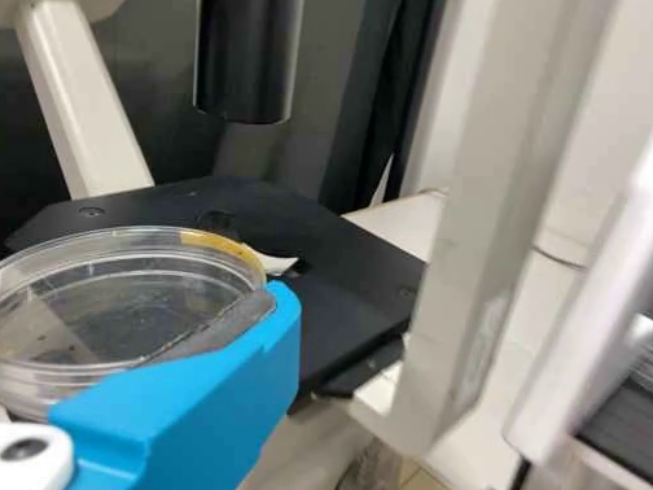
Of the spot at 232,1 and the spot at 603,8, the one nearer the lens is the spot at 603,8.
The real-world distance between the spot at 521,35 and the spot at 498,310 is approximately 10.6 cm.
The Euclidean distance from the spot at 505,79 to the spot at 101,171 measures 28.8 cm.
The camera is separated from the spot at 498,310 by 23.1 cm.
